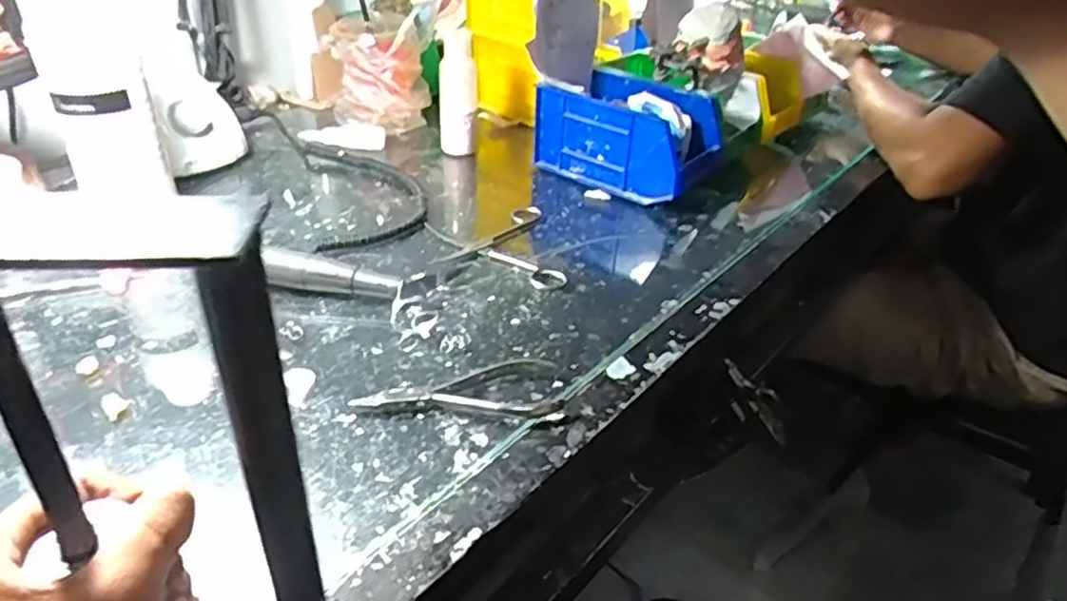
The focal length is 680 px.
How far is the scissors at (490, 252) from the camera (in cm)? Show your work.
Opposite edges: (425, 228), (540, 210)
Physical size across the view ~ 9.8 cm
Apparent size = sqrt((540 - 425)**2 + (228 - 210)**2) = 116 px
Depth = focal length * physical size / apparent size = 680 * 9.8 / 116 = 57.4 cm
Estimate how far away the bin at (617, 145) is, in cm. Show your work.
Opposite edges: (535, 111), (721, 161)
Physical size across the view ~ 19.7 cm
Apparent size = sqrt((721 - 535)**2 + (161 - 111)**2) = 193 px
Depth = focal length * physical size / apparent size = 680 * 19.7 / 193 = 69.4 cm
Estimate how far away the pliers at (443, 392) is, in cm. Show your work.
Opposite edges: (347, 404), (564, 404)
Physical size across the view ~ 13.4 cm
Apparent size = 564 - 347 = 217 px
Depth = focal length * physical size / apparent size = 680 * 13.4 / 217 = 42.0 cm
